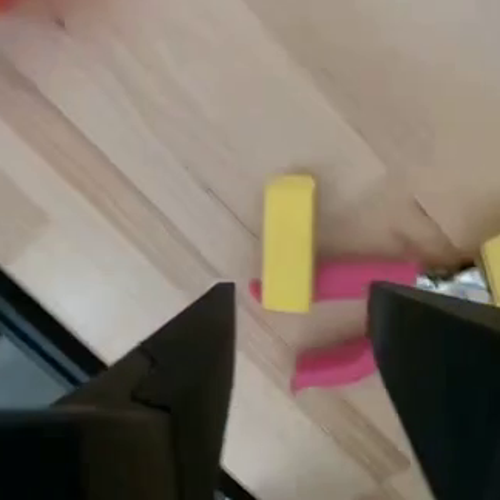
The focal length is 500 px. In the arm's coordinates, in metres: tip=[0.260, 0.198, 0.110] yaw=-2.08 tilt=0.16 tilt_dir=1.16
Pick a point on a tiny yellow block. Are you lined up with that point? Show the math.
Tiny yellow block: pixel (287, 222)
Where the gripper would land: (328, 164)
Offset right in the image ≈ -0.015 m
Offset up in the image ≈ -0.019 m
Image right, in the arm's axes = (cos(yaw), sin(yaw)) = (cos(-2.08), sin(-2.08)) = (-0.487, -0.873)
Image up, in the arm's axes = (-sin(yaw), cos(yaw)) = (0.873, -0.487)
Move = offset right * image right + offset up * image up = -0.015 * (-0.487, -0.873) + (-0.019) * (0.873, -0.487) = (-0.009, 0.022) m
Goal = tip + move = (0.260, 0.198) + (-0.009, 0.022) = (0.251, 0.220) m
Distance to move = sqrt((-0.009)^2 + 0.022^2) = 0.024 m
Lined up (within 0.02 m)? 0.024 >= 0.02, so no
